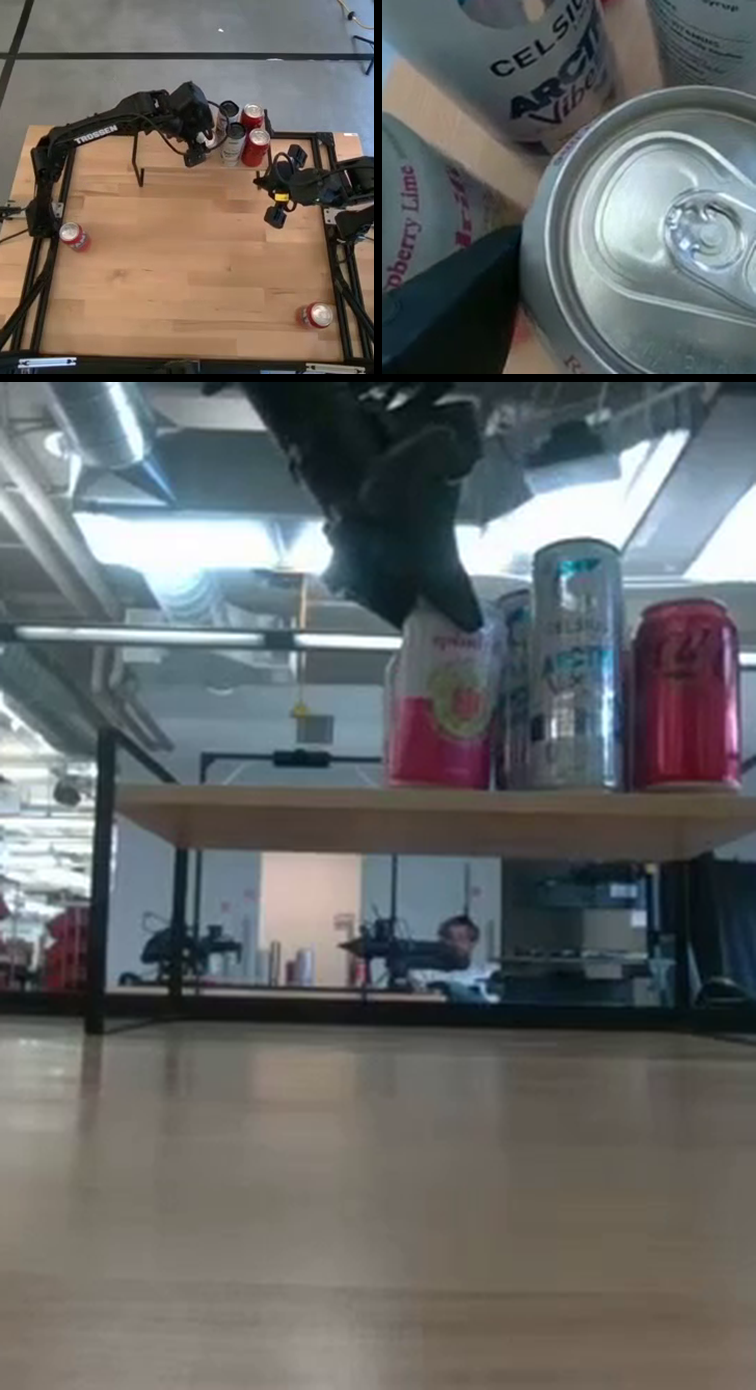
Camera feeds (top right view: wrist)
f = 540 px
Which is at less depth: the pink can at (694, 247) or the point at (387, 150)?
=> pink can at (694, 247)
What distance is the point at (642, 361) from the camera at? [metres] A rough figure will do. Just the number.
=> 0.09
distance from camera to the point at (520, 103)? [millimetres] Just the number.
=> 155
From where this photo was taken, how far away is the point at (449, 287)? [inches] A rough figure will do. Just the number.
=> 3
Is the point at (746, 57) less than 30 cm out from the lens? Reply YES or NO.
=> YES.
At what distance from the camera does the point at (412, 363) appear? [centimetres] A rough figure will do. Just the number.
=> 7
